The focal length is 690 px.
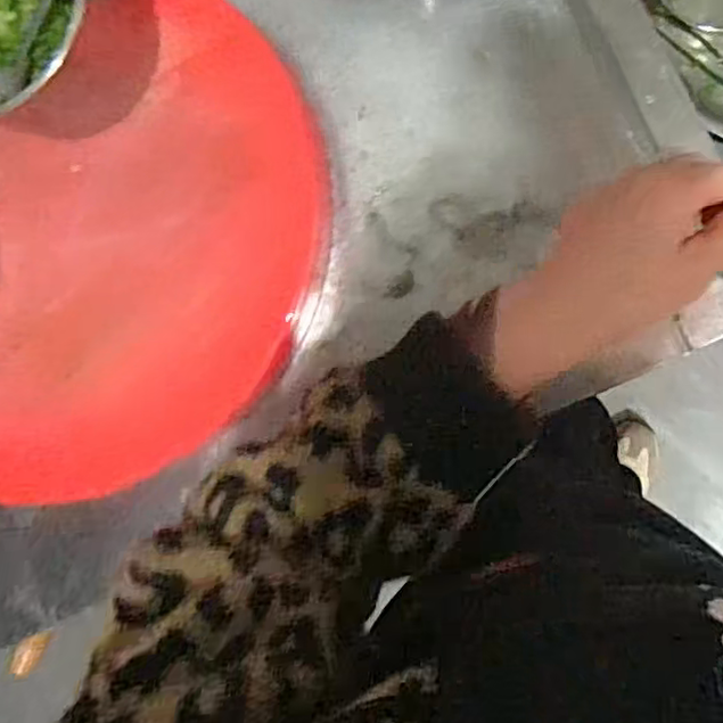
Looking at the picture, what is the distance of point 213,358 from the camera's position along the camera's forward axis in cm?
52.6

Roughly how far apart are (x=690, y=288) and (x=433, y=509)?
161mm

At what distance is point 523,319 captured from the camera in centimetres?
31.7

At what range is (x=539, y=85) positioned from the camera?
18.68 inches

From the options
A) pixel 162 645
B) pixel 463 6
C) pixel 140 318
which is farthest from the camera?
pixel 140 318

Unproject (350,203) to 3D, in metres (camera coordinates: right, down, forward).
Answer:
(-0.007, -0.121, 0.516)

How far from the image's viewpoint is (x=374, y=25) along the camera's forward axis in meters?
0.499

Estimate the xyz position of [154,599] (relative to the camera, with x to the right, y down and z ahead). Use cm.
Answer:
(-8.1, 9.3, 32.3)

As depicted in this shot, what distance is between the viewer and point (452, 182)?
19.51 inches

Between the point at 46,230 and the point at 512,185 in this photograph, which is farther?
the point at 46,230

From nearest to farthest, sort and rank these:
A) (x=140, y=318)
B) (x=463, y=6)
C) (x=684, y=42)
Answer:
1. (x=463, y=6)
2. (x=140, y=318)
3. (x=684, y=42)

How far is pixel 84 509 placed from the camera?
2.014ft

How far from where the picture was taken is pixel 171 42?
496 mm

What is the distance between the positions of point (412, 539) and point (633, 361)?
221 mm

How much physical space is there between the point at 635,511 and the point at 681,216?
1.756ft

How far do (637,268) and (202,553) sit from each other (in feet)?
0.752

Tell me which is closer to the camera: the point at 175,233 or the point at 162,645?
the point at 162,645

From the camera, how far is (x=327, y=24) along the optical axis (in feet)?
1.653

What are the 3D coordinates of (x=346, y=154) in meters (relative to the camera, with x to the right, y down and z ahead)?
(-0.010, -0.159, 0.512)

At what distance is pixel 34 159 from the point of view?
52.2 cm

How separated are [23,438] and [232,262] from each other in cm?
19.0

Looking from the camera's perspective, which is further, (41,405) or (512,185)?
(41,405)

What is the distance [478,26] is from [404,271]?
193mm
